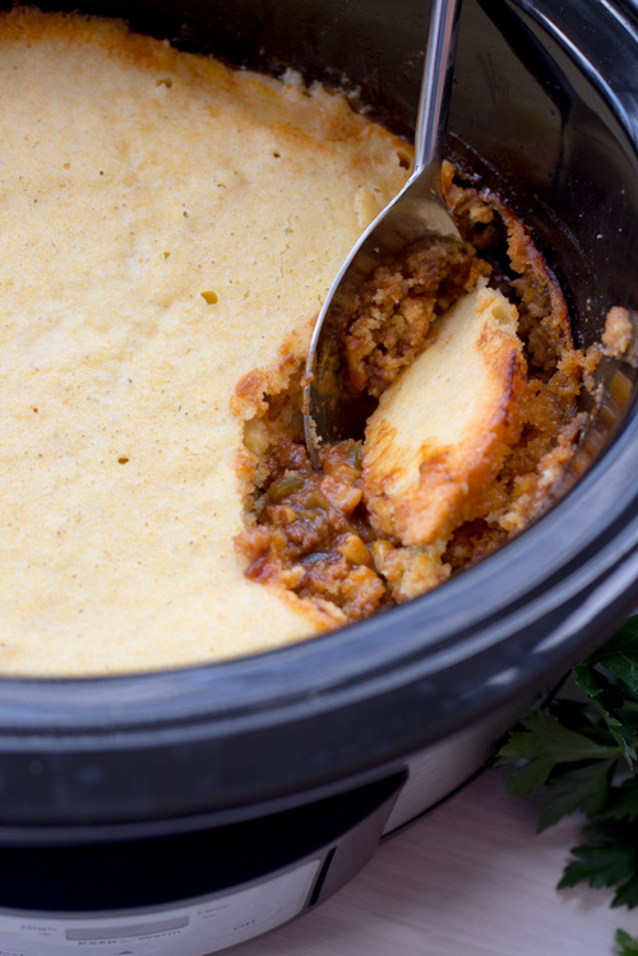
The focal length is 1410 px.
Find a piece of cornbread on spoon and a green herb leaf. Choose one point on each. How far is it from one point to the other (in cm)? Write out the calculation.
Piece of cornbread on spoon: at (447, 422), depth ≈ 40.1 cm
Green herb leaf: at (546, 752), depth ≈ 41.5 cm
Offset across the image ≈ 10.2 cm
Depth offset = 41.5 - 40.1 = 1.4 cm
Distance = sqrt(offset across the image^2 + depth offset^2) = sqrt(10.2^2 + 1.4^2) = 10.3 cm
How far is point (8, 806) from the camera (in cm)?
29.7
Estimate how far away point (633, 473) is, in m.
0.335
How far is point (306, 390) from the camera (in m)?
0.431
